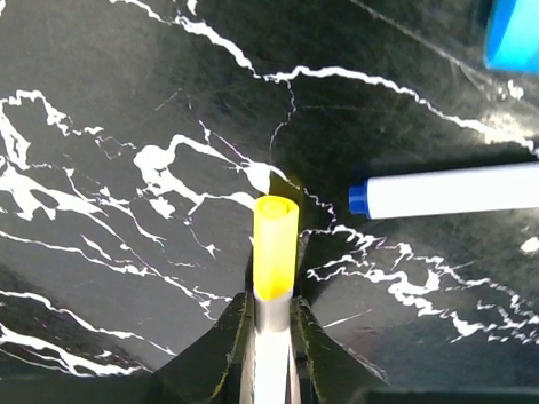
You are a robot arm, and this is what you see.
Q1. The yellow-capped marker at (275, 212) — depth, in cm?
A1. It's roughly 11.8 cm from the lens.

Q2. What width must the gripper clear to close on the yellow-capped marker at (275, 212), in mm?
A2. About 11 mm.

